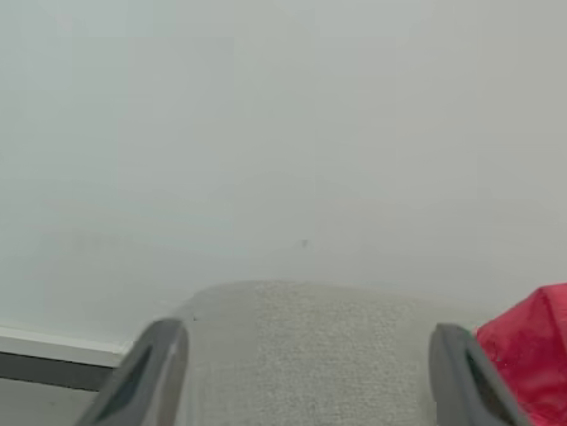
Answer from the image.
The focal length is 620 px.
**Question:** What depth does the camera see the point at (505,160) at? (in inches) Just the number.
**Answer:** 25.4

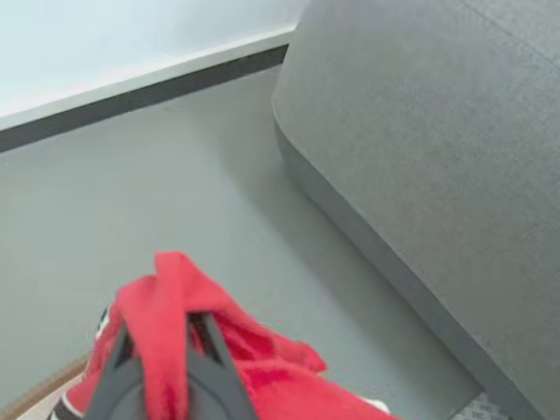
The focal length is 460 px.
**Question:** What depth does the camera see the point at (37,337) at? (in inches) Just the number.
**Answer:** 18.3

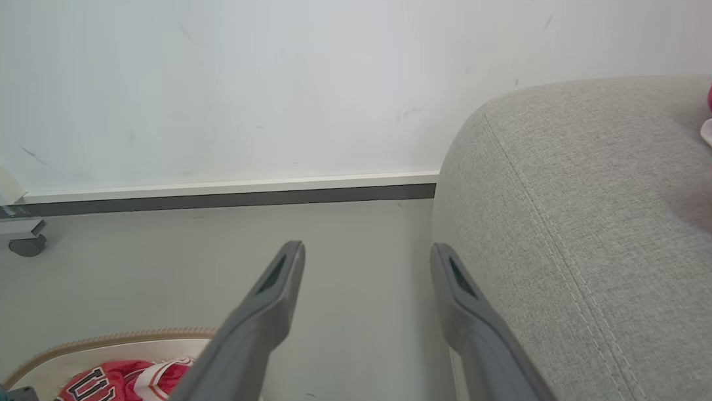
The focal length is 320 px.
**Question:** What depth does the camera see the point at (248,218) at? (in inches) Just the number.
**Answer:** 29.3

